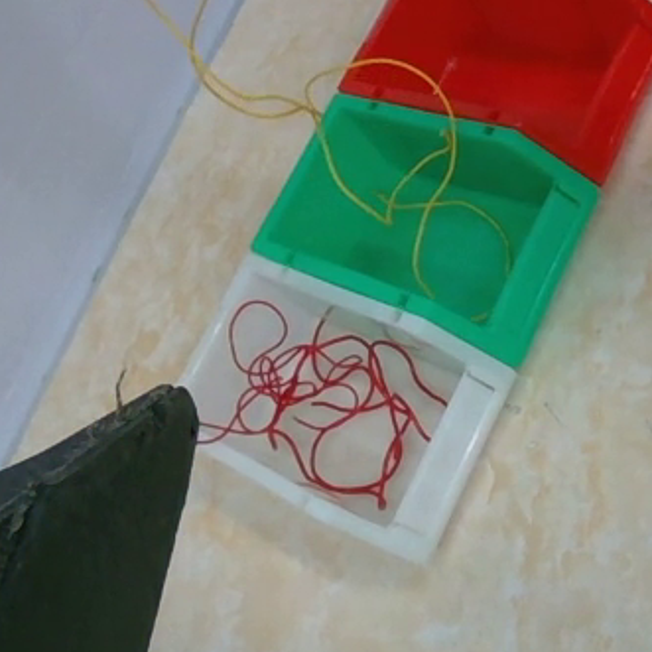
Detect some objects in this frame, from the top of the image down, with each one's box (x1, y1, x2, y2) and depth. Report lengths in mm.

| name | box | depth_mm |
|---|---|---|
| green plastic bin | [254, 95, 599, 368] | 555 |
| white plastic bin | [181, 256, 514, 561] | 524 |
| red string | [199, 299, 447, 510] | 550 |

